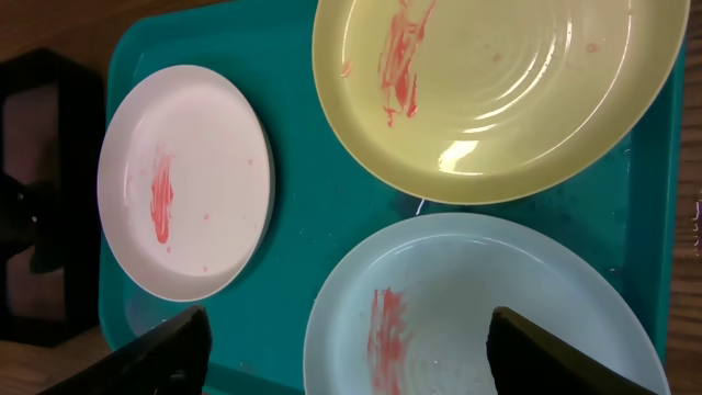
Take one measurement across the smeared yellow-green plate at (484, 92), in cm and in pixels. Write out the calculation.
True size ≈ 16.9 cm
Edge pixels: (321, 102), (652, 102)
Size in the image = 652 − 321 = 331 px
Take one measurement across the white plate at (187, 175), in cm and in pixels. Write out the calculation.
True size ≈ 18.5 cm
Edge pixels: (185, 66), (185, 301)
Size in the image = 301 − 66 = 235 px
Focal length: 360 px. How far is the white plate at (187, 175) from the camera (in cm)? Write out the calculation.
Depth = focal length × true size ÷ size in the image = 360 × 18.5 ÷ 235 = 28.3 cm
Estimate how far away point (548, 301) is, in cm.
19.2
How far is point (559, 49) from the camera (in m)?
0.189
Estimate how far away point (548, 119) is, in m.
0.191
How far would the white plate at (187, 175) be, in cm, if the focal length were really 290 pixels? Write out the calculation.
Depth = focal length × true size ÷ size in the image = 290 × 18.5 ÷ 235 = 22.8 cm
